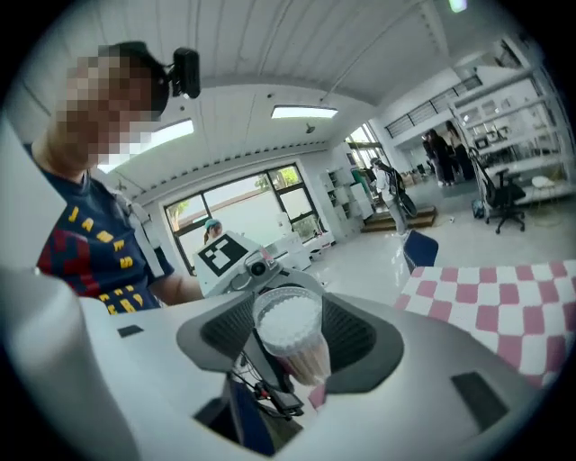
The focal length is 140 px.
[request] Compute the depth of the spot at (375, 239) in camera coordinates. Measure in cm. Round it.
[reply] 276 centimeters
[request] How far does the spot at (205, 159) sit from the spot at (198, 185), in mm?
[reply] 647 millimeters
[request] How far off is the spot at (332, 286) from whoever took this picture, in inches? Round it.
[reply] 78 inches
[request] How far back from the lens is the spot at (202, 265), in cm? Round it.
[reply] 16 centimeters
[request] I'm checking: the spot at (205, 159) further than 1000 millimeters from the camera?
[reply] yes
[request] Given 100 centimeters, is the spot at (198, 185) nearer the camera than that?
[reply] no
